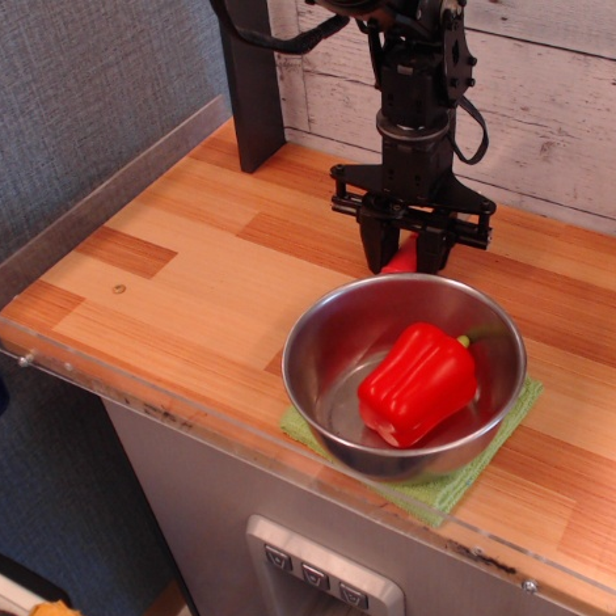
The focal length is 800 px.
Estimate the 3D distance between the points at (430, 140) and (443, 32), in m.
0.061
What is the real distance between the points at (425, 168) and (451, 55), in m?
0.066
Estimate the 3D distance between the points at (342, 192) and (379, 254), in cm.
4.5
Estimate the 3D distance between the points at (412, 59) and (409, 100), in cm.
2.1
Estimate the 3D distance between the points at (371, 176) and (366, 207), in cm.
1.9
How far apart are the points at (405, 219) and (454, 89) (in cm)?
9.0
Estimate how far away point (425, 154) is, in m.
0.434
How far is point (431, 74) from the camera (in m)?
0.403
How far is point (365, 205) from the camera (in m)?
0.478
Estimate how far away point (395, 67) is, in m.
0.408
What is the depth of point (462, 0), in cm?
39.0
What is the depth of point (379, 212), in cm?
47.8
